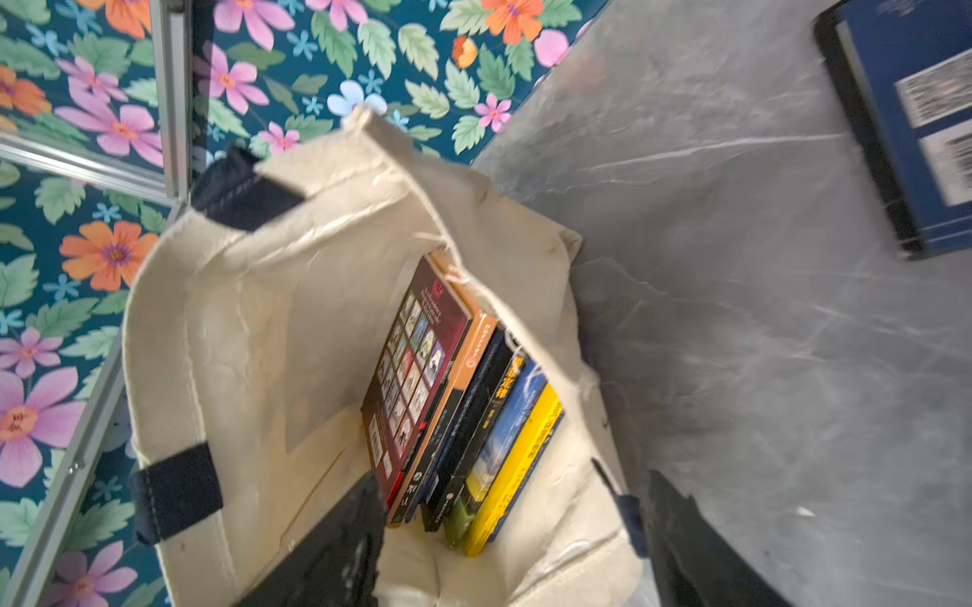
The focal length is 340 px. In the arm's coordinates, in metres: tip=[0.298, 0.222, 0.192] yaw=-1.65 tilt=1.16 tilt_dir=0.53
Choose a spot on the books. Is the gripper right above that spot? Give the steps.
Books: pixel (463, 416)
Spot straight below the gripper: (754, 471)
Offset right in the picture: about -0.174 m
Offset up in the picture: about 0.032 m
Picture right, in the arm's axes = (cos(yaw), sin(yaw)) = (cos(-1.65), sin(-1.65)) = (-0.079, -0.997)
Picture up, in the arm's axes = (-sin(yaw), cos(yaw)) = (0.997, -0.079)
Move = offset right * picture right + offset up * picture up = -0.174 * (-0.079, -0.997) + 0.032 * (0.997, -0.079) = (0.046, 0.171) m
New position = tip + move = (0.298, 0.222) + (0.046, 0.171) = (0.344, 0.393) m
Distance to move = sqrt(0.046^2 + 0.171^2) = 0.177 m
Lined up (within 0.02 m)? 0.177 >= 0.02, so no
